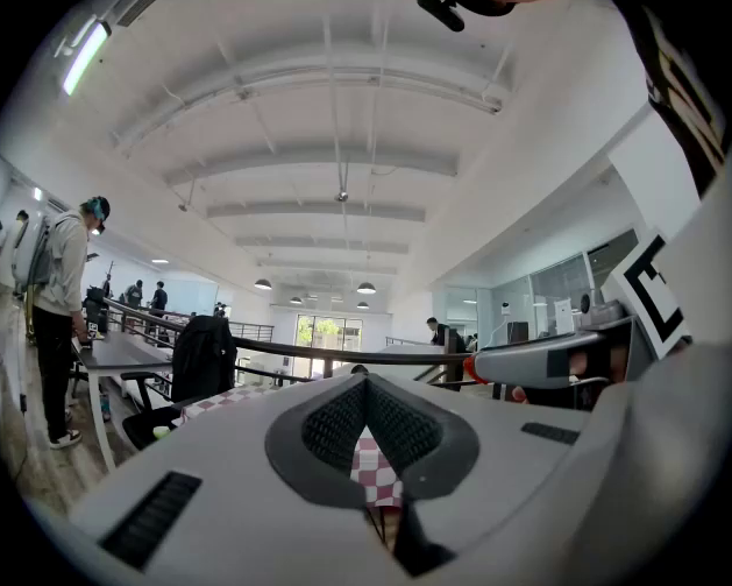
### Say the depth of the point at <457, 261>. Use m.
Around 2.379 metres.

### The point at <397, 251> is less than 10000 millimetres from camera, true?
yes

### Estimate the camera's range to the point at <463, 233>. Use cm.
Around 220.9 centimetres.

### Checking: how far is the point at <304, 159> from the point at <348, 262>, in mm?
3795 millimetres or so.

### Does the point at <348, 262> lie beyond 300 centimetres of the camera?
yes

